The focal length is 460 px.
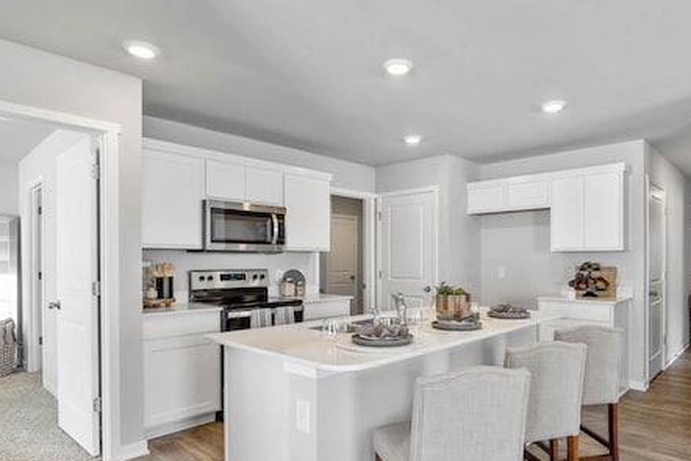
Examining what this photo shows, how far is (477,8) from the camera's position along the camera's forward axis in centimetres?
225

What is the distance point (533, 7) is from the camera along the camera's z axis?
221 cm

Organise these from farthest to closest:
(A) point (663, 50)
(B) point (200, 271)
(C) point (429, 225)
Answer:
(C) point (429, 225)
(B) point (200, 271)
(A) point (663, 50)

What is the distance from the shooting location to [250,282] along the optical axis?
4711mm

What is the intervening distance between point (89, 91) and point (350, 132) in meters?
2.09

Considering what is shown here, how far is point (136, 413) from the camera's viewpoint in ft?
10.3

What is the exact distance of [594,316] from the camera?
13.3 ft

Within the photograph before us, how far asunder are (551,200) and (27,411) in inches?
204

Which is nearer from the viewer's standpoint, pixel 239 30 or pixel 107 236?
pixel 239 30

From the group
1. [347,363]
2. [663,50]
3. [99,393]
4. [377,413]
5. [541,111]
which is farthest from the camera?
[541,111]

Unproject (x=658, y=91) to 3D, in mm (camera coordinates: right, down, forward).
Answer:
(2197, -970, 3134)

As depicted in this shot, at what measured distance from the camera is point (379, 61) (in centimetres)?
288

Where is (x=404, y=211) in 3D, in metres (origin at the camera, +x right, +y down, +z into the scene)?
(0.73, -0.21, 5.59)

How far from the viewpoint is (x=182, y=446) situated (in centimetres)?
326

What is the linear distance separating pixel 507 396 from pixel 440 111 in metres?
2.68

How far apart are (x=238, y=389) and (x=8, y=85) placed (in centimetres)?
212

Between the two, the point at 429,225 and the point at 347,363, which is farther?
the point at 429,225

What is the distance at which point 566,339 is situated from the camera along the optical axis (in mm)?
2479

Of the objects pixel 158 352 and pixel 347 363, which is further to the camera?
pixel 158 352

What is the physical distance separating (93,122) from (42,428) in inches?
92.2

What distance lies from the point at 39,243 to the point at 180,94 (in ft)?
10.2

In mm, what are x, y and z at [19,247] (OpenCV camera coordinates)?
(-3860, 233, 5962)

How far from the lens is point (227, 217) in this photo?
4.14 m
